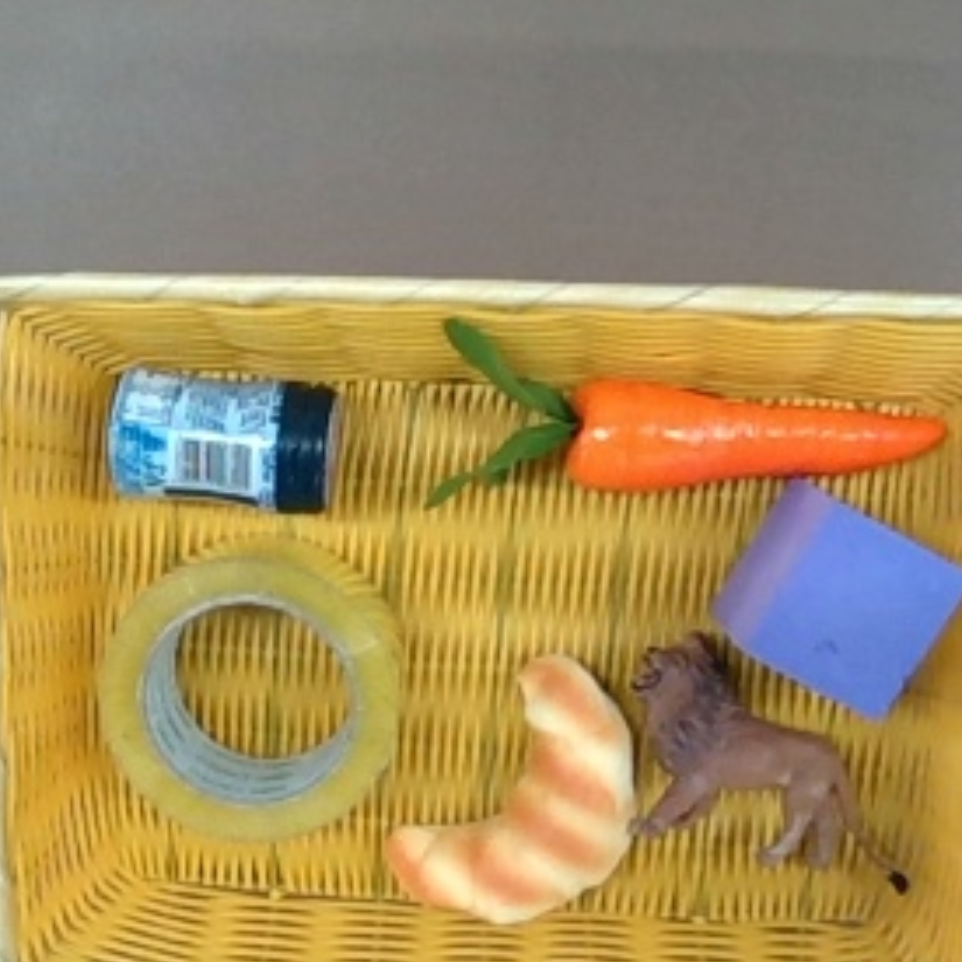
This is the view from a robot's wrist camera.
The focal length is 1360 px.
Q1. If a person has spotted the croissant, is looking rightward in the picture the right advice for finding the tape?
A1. no

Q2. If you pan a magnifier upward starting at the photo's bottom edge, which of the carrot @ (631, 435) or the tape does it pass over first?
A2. the tape

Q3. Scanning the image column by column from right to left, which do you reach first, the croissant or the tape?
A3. the croissant

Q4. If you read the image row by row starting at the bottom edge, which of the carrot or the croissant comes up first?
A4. the croissant

